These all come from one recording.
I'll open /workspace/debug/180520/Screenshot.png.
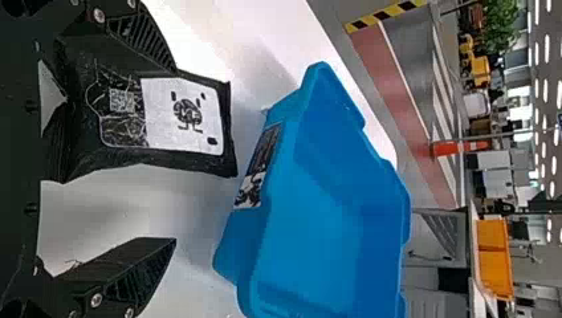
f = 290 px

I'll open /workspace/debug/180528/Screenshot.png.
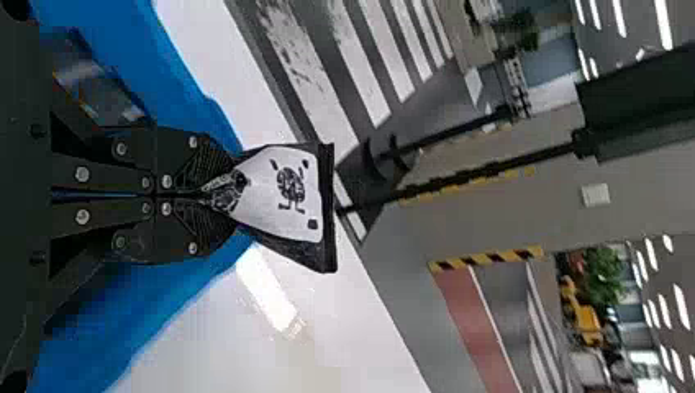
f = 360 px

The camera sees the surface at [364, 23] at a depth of 2.858 meters.
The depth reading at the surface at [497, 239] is 2.395 meters.
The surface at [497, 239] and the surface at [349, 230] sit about 1.107 meters from each other.
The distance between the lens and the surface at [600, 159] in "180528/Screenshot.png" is 1.380 meters.
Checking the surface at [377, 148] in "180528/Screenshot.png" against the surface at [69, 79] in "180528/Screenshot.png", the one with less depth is the surface at [69, 79] in "180528/Screenshot.png".
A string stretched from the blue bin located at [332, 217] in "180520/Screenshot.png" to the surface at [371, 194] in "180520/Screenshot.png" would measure 0.087 meters.
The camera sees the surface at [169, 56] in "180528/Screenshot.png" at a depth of 0.272 meters.
